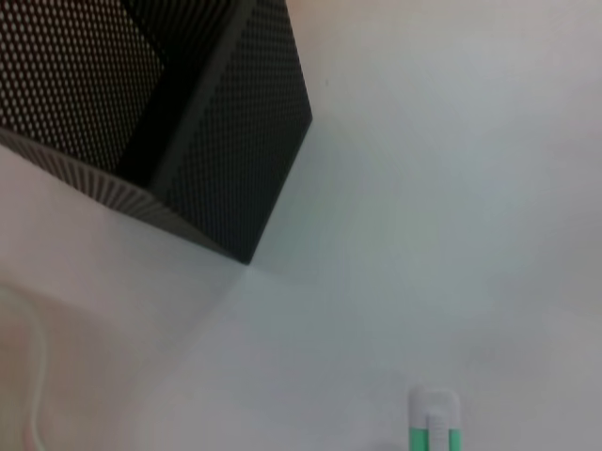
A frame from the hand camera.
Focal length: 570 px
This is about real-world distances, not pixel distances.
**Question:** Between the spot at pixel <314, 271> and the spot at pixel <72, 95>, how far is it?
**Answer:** The straight-line distance between the spot at pixel <72, 95> and the spot at pixel <314, 271> is 4.4 in.

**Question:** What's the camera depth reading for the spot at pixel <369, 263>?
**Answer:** Seen from the camera, the spot at pixel <369, 263> lies at a depth of 9.1 in.

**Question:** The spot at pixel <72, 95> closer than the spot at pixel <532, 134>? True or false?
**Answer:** true

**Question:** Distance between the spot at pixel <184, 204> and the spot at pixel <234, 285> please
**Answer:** The Euclidean distance from the spot at pixel <184, 204> to the spot at pixel <234, 285> measures 3.4 in.

